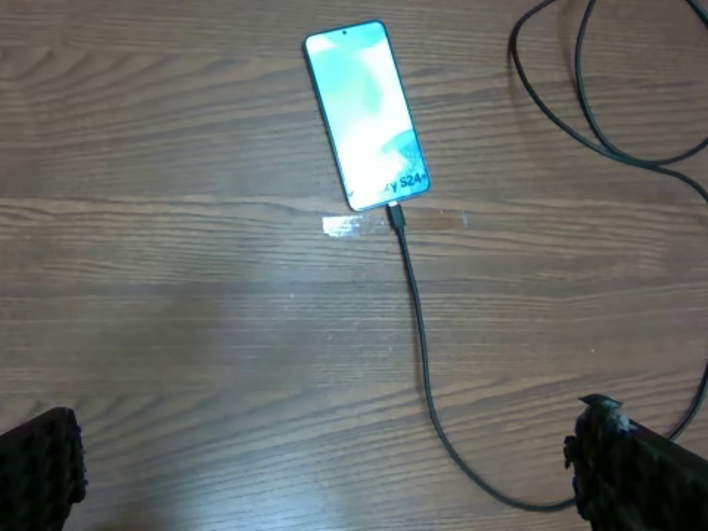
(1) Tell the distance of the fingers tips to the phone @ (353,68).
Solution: 15 inches
